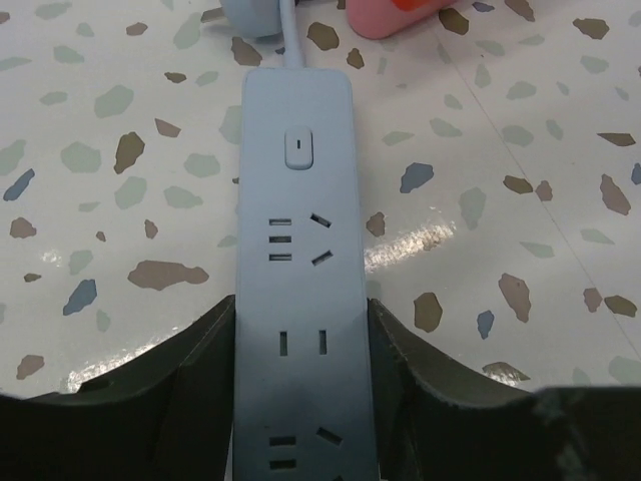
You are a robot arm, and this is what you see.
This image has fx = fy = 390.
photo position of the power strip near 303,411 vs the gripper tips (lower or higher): lower
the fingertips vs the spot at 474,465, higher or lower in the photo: higher
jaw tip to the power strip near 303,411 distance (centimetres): 4.1
